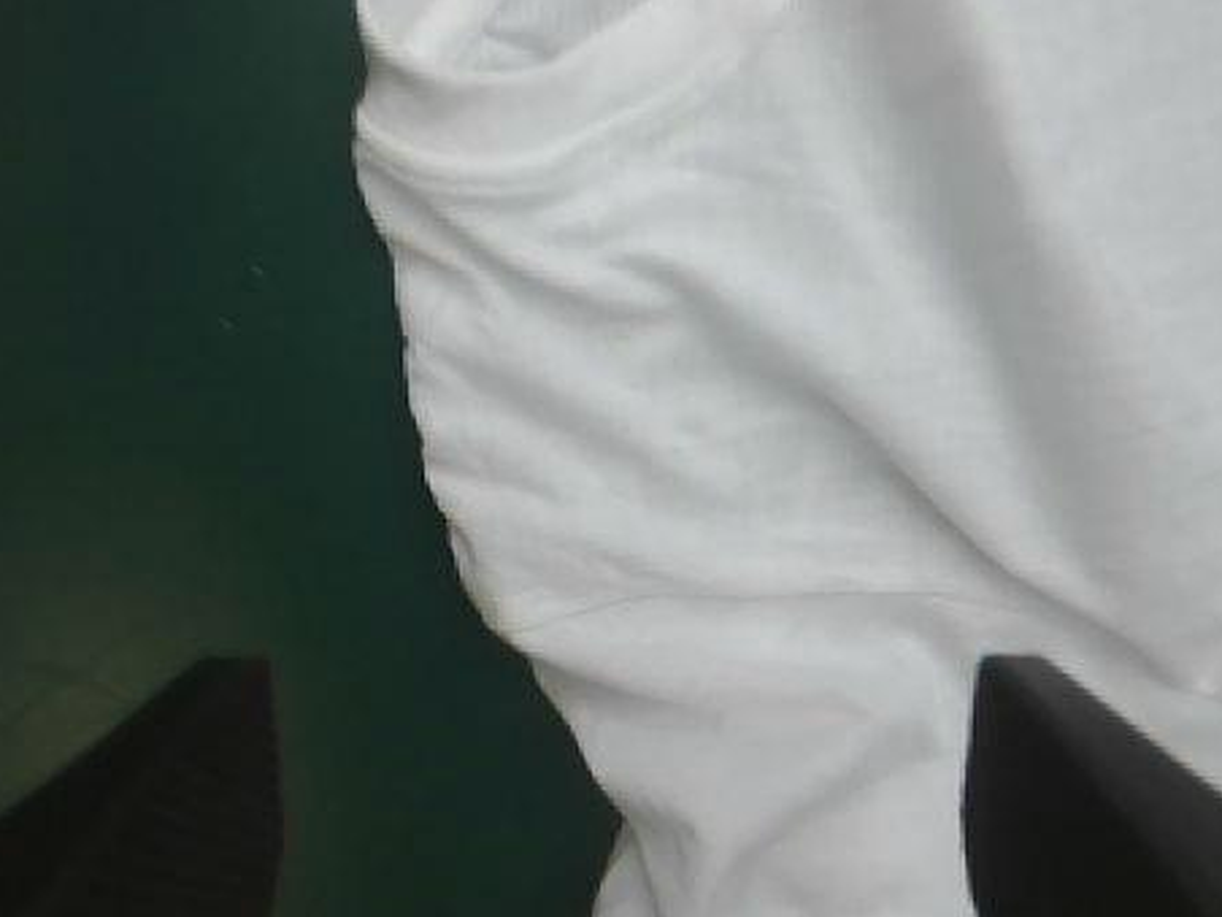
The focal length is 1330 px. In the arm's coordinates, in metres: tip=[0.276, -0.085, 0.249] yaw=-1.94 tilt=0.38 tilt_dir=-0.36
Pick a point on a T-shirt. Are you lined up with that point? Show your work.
T-shirt: pixel (847, 358)
Where the gripper would land: (629, 556)
Offset right in the picture: about 0.047 m
Offset up in the picture: about 0.041 m
Picture right, in the arm's axes = (cos(yaw), sin(yaw)) = (cos(-1.94), sin(-1.94)) = (-0.361, -0.933)
Picture up, in the arm's axes = (-sin(yaw), cos(yaw)) = (0.933, -0.361)
Move = offset right * picture right + offset up * picture up = 0.047 * (-0.361, -0.933) + 0.041 * (0.933, -0.361) = (0.021, -0.059) m
Target = tip + move = (0.276, -0.085) + (0.021, -0.059) = (0.297, -0.144) m
Length of the move = sqrt(0.021^2 + (-0.059)^2) = 0.063 m
Lined up (within 0.02 m)? 0.063 >= 0.02, so no
